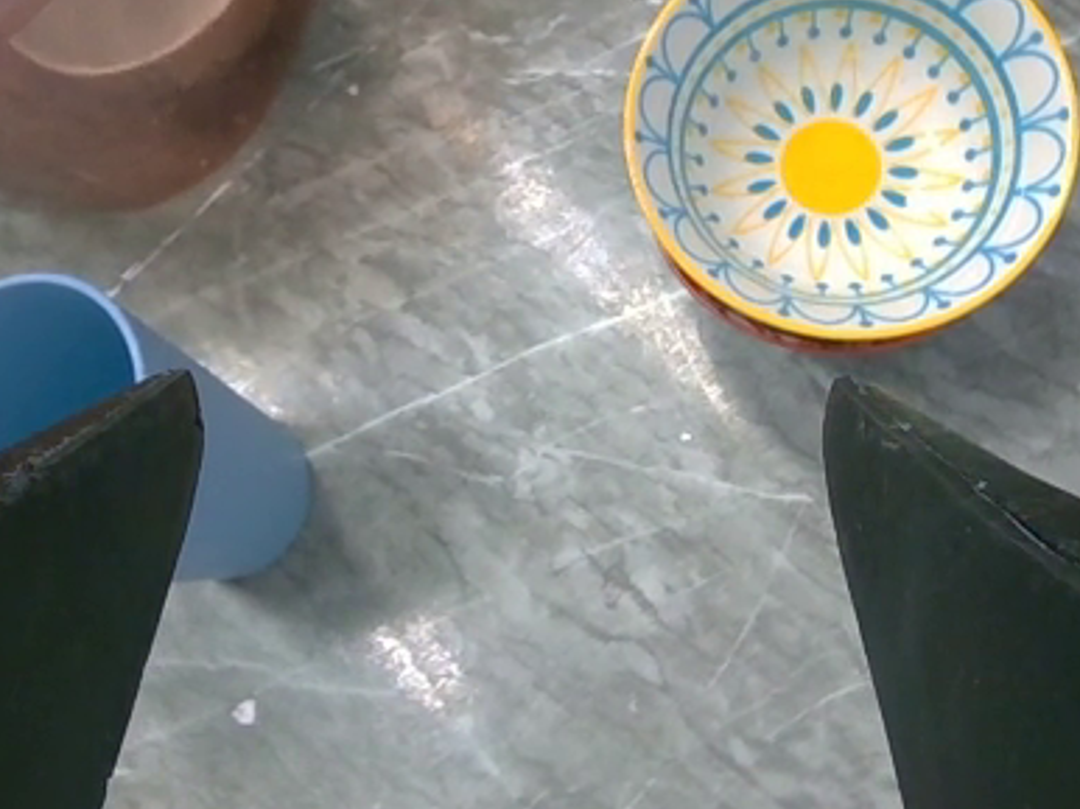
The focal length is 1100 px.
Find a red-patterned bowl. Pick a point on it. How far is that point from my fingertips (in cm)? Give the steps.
Where the fingertips would meet: at (504, 405), depth ≈ 14.9 cm
Red-patterned bowl: at (854, 166), depth ≈ 34.7 cm
Ahead = object depth − fingertip depth = 34.7 − 14.9 = 19.8 cm
Right of the fingertips ≈ 10.3 cm
Down from the fingertips ≈ -5.1 cm
Distance = √(ahead² + right² + down²) = √(19.8² + 10.3² + (-5.1)²) = 22.9 cm
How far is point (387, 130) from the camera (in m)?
0.451
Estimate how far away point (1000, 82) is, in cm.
31.7
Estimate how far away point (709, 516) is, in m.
0.368
